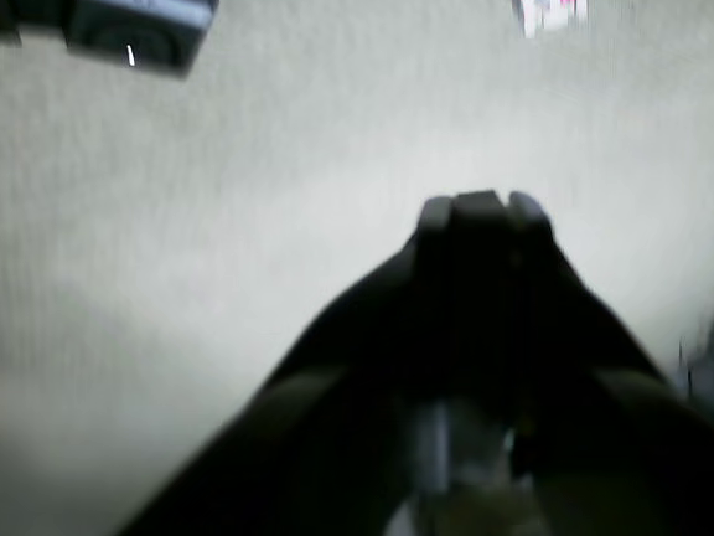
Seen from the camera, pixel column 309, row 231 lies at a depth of 80.5cm.
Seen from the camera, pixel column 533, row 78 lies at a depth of 66.2cm.
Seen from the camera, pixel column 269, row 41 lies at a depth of 59.7cm.
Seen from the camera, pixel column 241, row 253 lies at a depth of 82.2cm.
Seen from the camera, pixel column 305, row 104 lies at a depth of 65.5cm.
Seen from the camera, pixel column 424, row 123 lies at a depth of 69.3cm.
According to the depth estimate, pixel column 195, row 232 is 78.3cm from the camera.
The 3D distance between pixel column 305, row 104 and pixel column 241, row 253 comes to 23.2cm.
